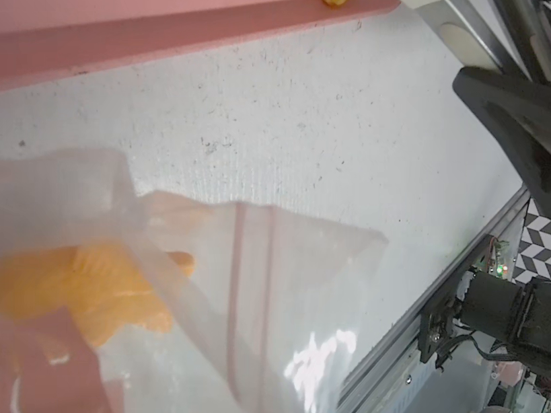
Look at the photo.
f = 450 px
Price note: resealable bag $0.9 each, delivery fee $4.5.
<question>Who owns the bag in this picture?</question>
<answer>I can't tell who owns it from the photo.</answer>
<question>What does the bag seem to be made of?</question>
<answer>It seems to be made of clear, flexible plastic.</answer>
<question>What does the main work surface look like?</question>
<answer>It is a flat, whitish surface with small dark specks and scuffs on it.</answer>
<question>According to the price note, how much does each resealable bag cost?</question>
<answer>Each resealable bag costs $0.9.</answer>
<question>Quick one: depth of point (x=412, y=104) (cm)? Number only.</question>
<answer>33</answer>
